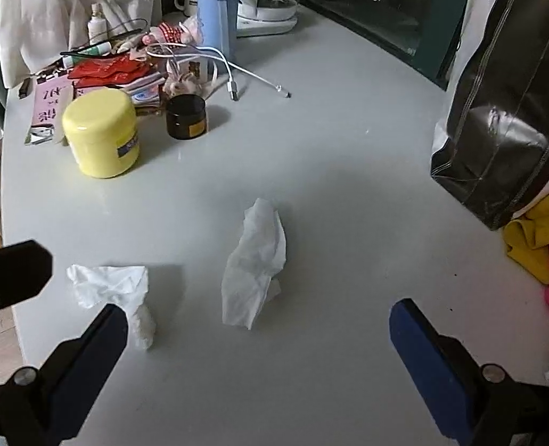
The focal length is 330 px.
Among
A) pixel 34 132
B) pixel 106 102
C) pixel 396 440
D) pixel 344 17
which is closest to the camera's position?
pixel 396 440

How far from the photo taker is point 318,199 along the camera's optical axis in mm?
354

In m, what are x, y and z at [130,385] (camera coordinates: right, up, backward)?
(-0.110, -0.128, -0.213)

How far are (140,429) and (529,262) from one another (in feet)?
1.531

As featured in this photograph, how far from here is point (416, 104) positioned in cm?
52.6

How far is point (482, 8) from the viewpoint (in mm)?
265

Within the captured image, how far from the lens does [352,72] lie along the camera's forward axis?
560mm

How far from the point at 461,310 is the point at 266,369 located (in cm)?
21.1

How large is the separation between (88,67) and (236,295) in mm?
474

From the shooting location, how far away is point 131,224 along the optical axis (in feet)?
0.984

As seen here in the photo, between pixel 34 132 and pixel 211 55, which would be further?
pixel 211 55

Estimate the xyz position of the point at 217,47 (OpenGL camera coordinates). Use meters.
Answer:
(-0.084, 0.267, -0.438)

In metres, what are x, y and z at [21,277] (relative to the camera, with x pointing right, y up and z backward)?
(-0.065, -0.014, -0.064)

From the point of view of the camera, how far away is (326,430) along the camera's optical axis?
21.6 cm

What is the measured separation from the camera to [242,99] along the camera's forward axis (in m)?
0.450

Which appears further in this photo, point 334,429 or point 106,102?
point 106,102

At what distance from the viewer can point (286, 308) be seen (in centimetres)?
27.4

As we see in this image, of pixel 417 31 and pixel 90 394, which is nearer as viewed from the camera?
pixel 90 394

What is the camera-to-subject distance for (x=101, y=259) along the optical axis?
10.72 inches

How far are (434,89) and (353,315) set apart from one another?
54.0 cm

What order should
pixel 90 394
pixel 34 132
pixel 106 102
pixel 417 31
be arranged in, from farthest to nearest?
pixel 417 31
pixel 34 132
pixel 106 102
pixel 90 394

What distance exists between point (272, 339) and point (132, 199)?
0.200m

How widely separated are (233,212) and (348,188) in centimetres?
13.9
